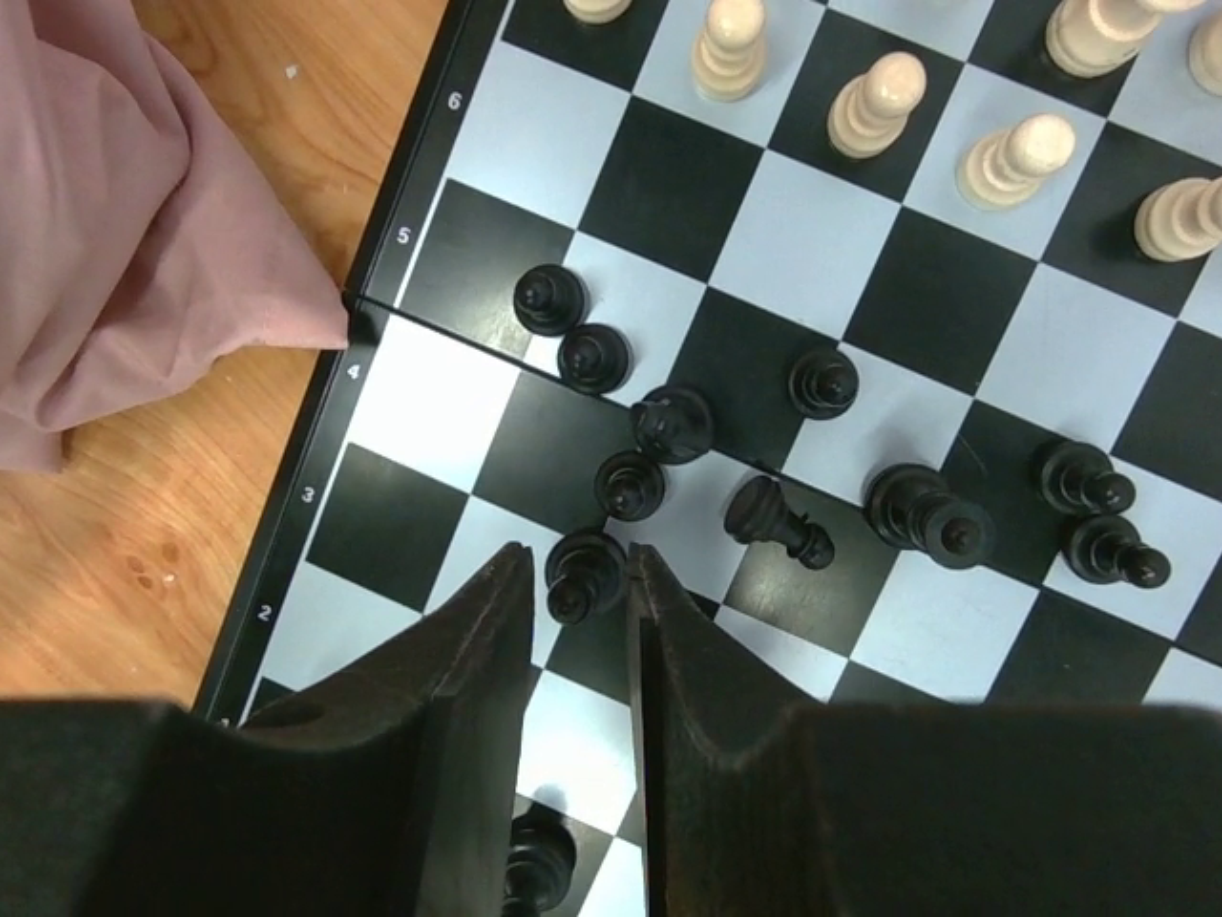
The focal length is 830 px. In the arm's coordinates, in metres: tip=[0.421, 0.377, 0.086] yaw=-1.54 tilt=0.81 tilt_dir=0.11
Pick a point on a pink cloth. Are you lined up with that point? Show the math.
Pink cloth: pixel (60, 249)
Spot straight below the gripper: (598, 531)
Error right in the picture ≈ -0.084 m
Error up in the picture ≈ 0.054 m
Picture right, in the arm's axes = (cos(yaw), sin(yaw)) = (cos(-1.54), sin(-1.54)) = (0.031, -1.000)
Picture up, in the arm's axes = (-sin(yaw), cos(yaw)) = (1.000, 0.031)
Move = error right × picture right + error up × picture up = -0.084 × (0.031, -1.000) + 0.054 × (1.000, 0.031) = (0.051, 0.086) m
Goal = tip + move = (0.421, 0.377) + (0.051, 0.086) = (0.472, 0.463) m
Distance to move = √(0.051² + 0.086²) = 0.100 m
Lined up (within 0.02 m)? 0.100 ≥ 0.02, so no
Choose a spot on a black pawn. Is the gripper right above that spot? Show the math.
Black pawn: pixel (762, 520)
Spot straight below the gripper: (598, 531)
Error right in the picture ≈ 0.035 m
Error up in the picture ≈ 0.004 m
Picture right, in the arm's axes = (cos(yaw), sin(yaw)) = (cos(-1.54), sin(-1.54)) = (0.031, -1.000)
Picture up, in the arm's axes = (-sin(yaw), cos(yaw)) = (1.000, 0.031)
Move = error right × picture right + error up × picture up = 0.035 × (0.031, -1.000) + 0.004 × (1.000, 0.031) = (0.005, -0.035) m
Goal = tip + move = (0.421, 0.377) + (0.005, -0.035) = (0.426, 0.342) m
Distance to move = √(0.005² + (-0.035)²) = 0.035 m
Lined up (within 0.02 m)? 0.035 ≥ 0.02, so no
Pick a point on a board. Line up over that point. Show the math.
Board: pixel (757, 249)
Spot straight below the gripper: (598, 531)
Error right in the picture ≈ 0.035 m
Error up in the picture ≈ 0.063 m
Picture right, in the arm's axes = (cos(yaw), sin(yaw)) = (cos(-1.54), sin(-1.54)) = (0.031, -1.000)
Picture up, in the arm's axes = (-sin(yaw), cos(yaw)) = (1.000, 0.031)
Move = error right × picture right + error up × picture up = 0.035 × (0.031, -1.000) + 0.063 × (1.000, 0.031) = (0.064, -0.033) m
Goal = tip + move = (0.421, 0.377) + (0.064, -0.033) = (0.485, 0.344) m
Distance to move = √(0.064² + (-0.033)²) = 0.072 m
Lined up before the move (within 0.02 m)? 0.072 ≥ 0.02, so no
